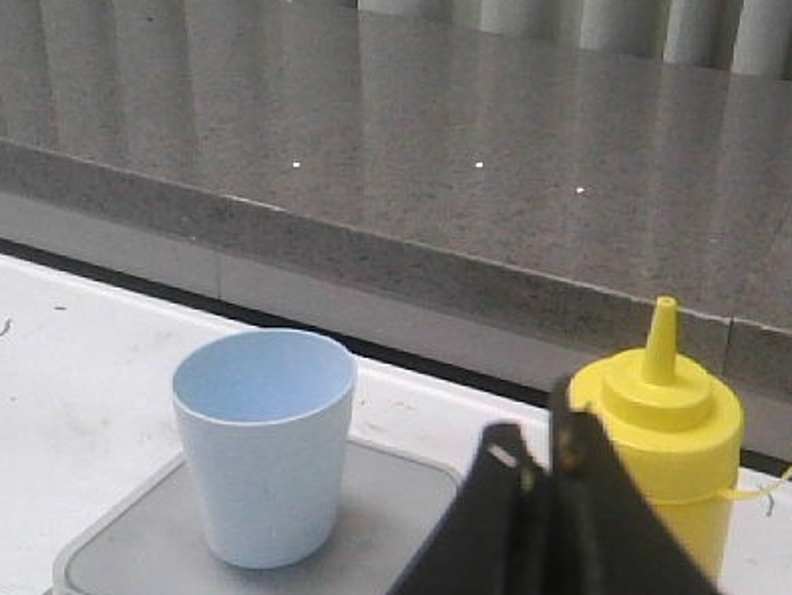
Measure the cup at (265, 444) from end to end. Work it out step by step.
Actual size ≈ 10.1 cm
Opposite edges: (265, 330), (265, 567)
Size in the image = 567 − 330 = 237 px
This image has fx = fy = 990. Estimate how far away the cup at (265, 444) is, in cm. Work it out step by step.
Depth = focal length × actual size ÷ size in the image = 990 × 10.1 ÷ 237 = 42.2 cm
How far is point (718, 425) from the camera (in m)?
0.333
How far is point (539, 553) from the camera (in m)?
0.092
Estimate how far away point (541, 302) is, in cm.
60.5
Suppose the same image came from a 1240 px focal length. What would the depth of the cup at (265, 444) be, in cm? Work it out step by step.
Depth = focal length × actual size ÷ size in the image = 1240 × 10.1 ÷ 237 = 52.8 cm
